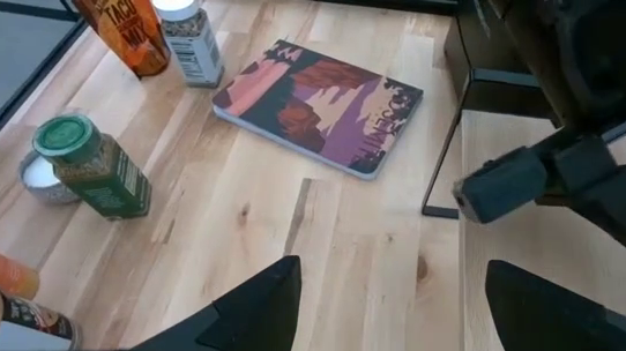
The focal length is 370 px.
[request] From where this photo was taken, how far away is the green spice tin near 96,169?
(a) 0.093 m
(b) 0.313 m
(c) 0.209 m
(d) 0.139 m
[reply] b
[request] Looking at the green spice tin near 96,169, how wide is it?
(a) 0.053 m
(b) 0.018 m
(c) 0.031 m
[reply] a
